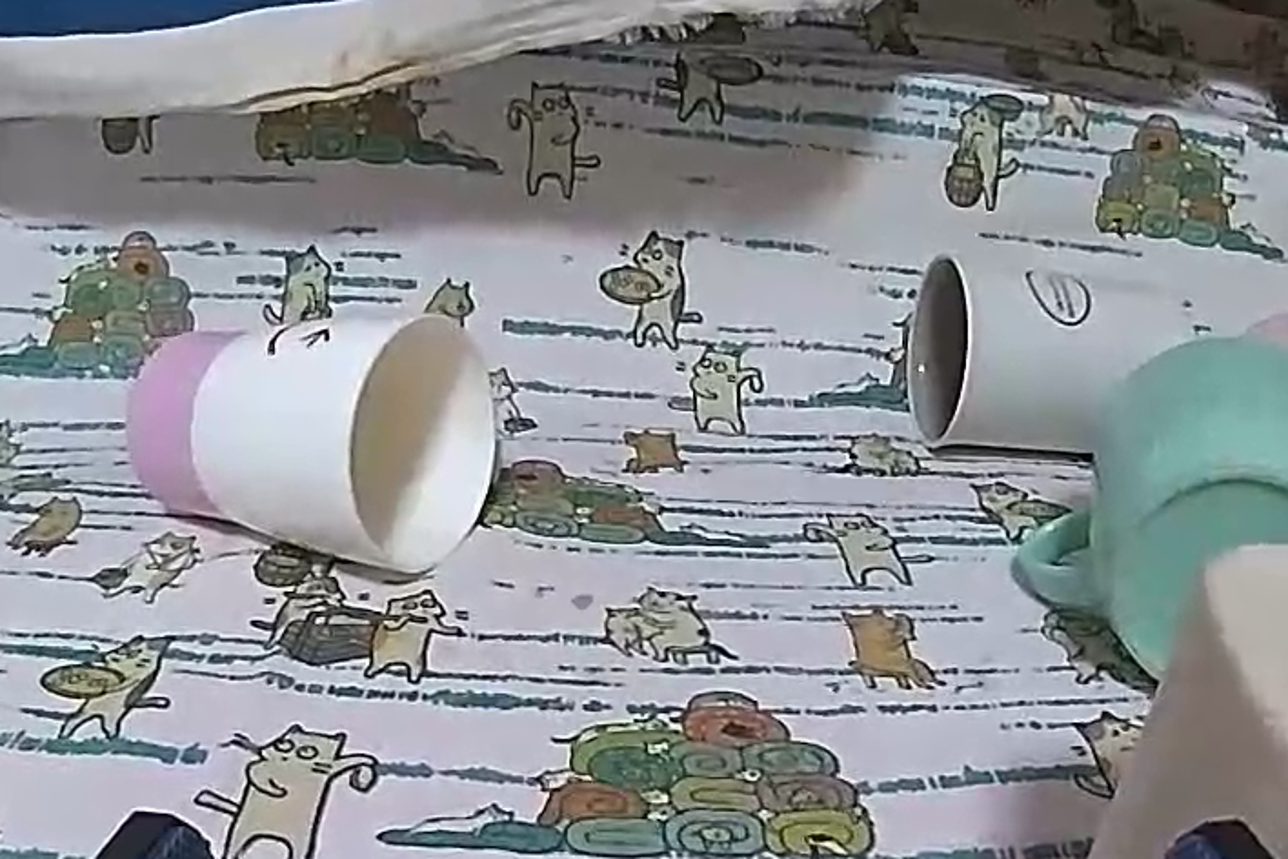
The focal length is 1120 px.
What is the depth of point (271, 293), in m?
0.475
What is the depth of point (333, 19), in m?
0.386
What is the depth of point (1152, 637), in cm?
28.7
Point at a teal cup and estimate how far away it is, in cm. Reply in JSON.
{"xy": [1225, 446], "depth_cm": 27.1}
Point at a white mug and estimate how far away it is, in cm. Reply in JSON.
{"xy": [304, 463], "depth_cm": 30.5}
